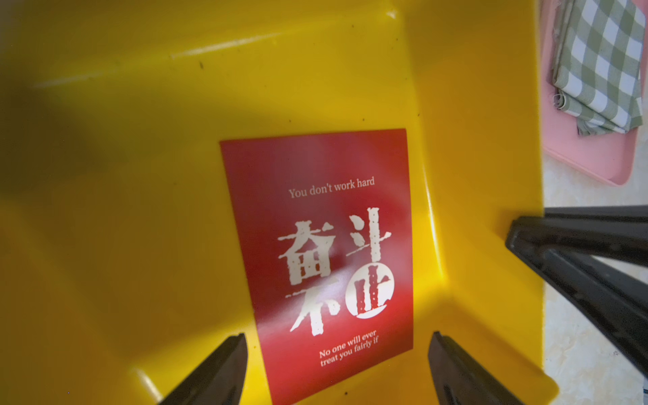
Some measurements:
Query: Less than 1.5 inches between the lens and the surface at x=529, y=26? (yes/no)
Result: no
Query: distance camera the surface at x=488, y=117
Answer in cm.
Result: ~9.7 centimeters
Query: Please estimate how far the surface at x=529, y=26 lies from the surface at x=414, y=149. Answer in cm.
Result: ~6.1 centimeters
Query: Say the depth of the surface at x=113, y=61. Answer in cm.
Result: ~8.4 centimeters
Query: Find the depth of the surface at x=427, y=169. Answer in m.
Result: ~0.134 meters
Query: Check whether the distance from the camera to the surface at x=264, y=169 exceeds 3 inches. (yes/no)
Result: yes
